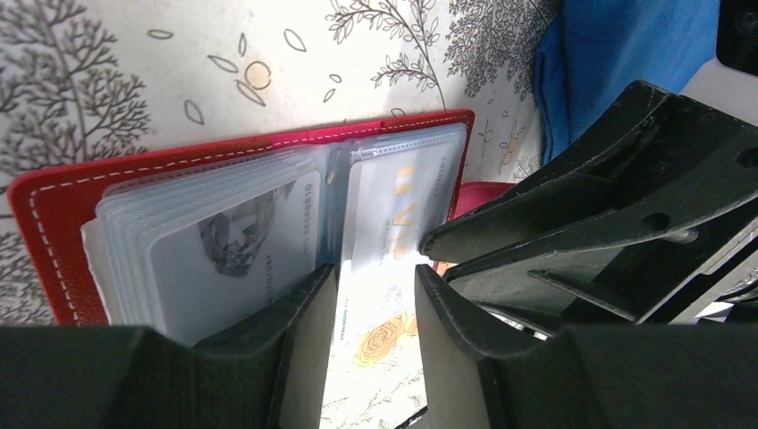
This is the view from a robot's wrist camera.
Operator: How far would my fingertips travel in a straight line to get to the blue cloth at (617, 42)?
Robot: 0.156 m, roughly.
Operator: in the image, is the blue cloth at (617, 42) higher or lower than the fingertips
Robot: In the image, the blue cloth at (617, 42) appears higher than the fingertips.
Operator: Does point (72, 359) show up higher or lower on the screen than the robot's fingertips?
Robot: In the photo, point (72, 359) appears lower than the robot's fingertips.
